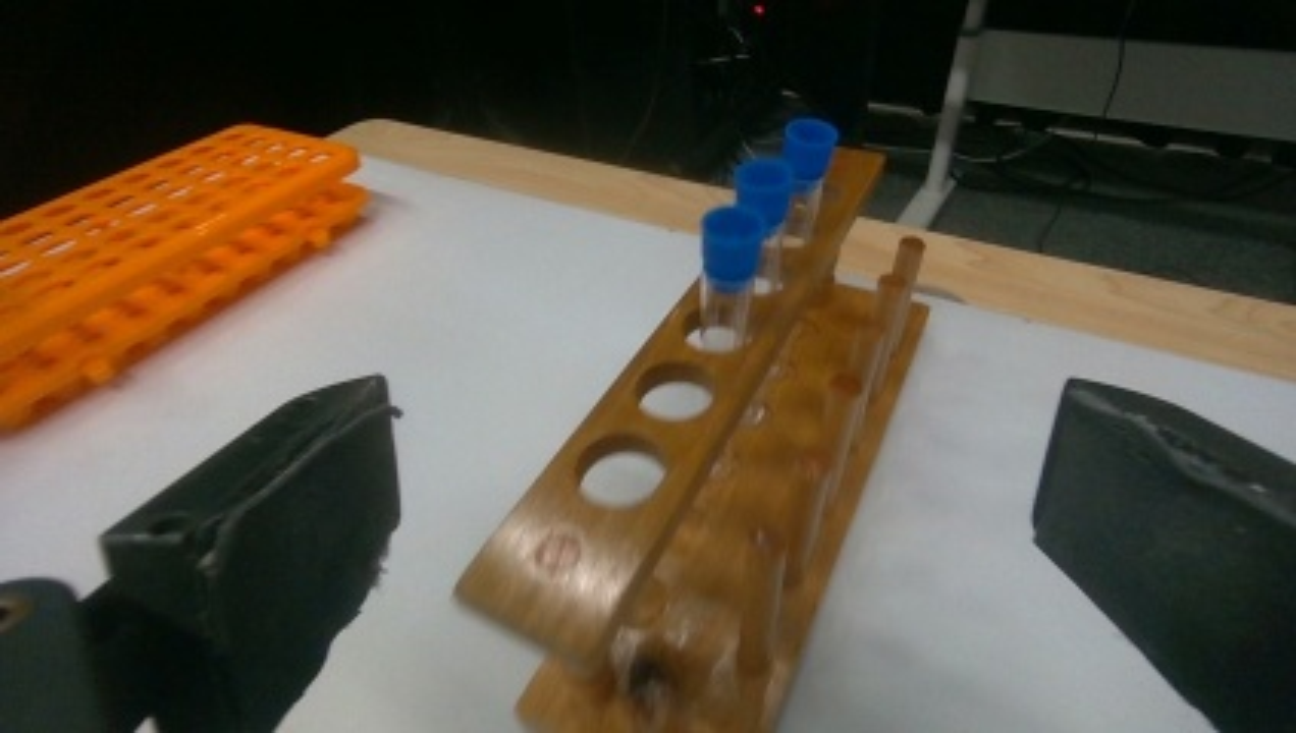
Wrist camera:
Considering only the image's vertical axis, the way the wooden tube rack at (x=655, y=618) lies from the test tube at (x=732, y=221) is down.
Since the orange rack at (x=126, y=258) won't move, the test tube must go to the left in the image to meet it.
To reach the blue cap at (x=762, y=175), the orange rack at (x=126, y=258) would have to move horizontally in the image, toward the right.
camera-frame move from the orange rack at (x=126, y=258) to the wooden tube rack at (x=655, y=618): 26.5 centimetres to the right, 13.3 centimetres down and 12.5 centimetres back
